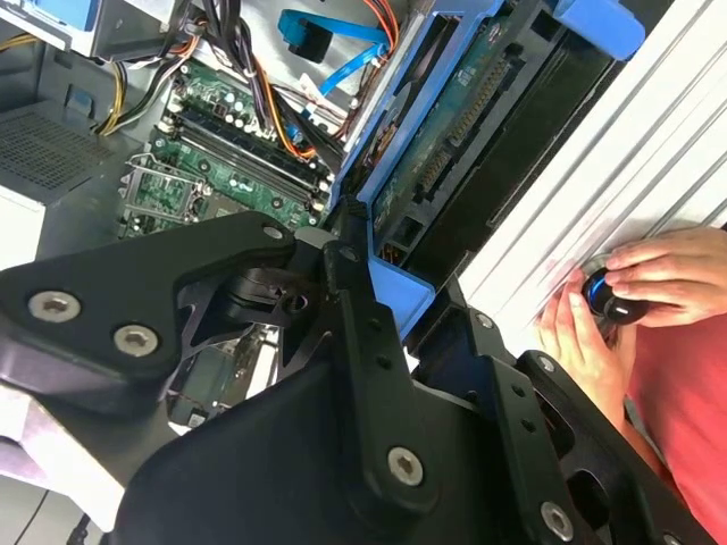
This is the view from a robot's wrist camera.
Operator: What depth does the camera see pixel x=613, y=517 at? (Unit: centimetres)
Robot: 8.7 centimetres
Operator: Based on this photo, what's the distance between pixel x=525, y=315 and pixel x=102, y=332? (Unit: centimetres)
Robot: 51.4 centimetres
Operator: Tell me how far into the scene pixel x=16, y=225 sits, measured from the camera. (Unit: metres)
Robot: 0.300 metres
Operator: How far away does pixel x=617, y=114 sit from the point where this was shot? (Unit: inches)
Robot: 16.1 inches
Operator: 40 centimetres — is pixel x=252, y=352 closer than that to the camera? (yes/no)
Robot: no
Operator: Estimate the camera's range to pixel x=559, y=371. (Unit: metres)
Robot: 0.118 metres
